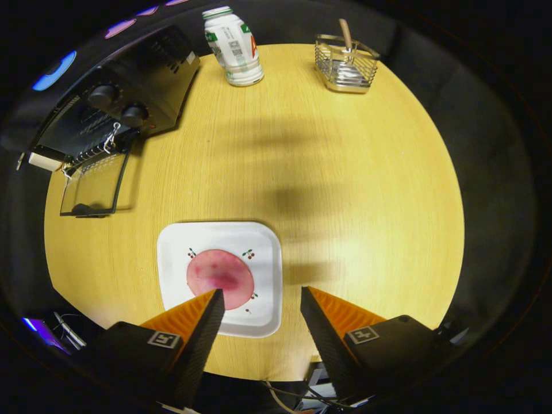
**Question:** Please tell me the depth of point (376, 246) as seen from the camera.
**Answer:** ~18.8 centimetres

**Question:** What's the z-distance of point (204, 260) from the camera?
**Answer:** ~20.5 centimetres

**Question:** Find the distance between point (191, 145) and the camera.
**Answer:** ~23.9 centimetres

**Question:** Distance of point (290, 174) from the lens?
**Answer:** ~21.3 centimetres

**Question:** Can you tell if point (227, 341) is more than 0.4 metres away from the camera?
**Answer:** no

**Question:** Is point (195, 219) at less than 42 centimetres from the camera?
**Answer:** yes

